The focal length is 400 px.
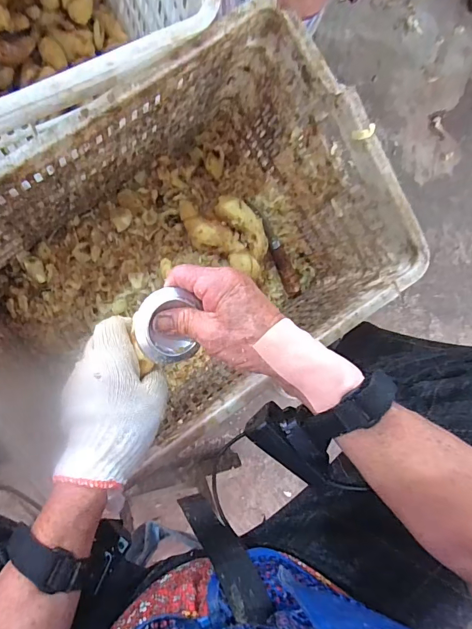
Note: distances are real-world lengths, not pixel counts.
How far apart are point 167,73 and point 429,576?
0.527 meters

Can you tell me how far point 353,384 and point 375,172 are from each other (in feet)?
1.010

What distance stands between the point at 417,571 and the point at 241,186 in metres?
0.561

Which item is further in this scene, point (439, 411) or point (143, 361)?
point (439, 411)

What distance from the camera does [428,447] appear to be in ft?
0.927

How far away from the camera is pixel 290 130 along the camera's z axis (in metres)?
0.564

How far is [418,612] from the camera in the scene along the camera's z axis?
326 millimetres

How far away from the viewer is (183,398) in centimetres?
54.5

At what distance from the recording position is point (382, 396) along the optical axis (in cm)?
28.7

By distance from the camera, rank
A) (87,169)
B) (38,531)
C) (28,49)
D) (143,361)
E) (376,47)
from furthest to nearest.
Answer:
1. (376,47)
2. (28,49)
3. (87,169)
4. (143,361)
5. (38,531)

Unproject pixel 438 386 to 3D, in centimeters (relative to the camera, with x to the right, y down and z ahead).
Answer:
(16.9, 6.6, 36.5)

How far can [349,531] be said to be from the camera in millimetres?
357

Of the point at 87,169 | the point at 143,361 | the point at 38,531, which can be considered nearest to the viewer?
the point at 38,531

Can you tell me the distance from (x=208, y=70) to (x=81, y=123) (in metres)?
0.177

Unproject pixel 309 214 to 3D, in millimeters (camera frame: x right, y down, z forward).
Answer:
(104, -147, 647)

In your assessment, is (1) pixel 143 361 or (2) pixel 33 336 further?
(2) pixel 33 336

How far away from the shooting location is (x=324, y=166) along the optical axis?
56.5cm

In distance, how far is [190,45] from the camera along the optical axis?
43.7 cm

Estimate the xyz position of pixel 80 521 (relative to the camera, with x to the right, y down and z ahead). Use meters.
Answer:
(-0.112, 0.149, 0.257)

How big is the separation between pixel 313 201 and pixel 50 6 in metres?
0.487

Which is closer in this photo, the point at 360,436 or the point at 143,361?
the point at 360,436

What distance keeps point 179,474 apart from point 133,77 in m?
0.578

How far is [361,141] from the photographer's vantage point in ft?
1.631
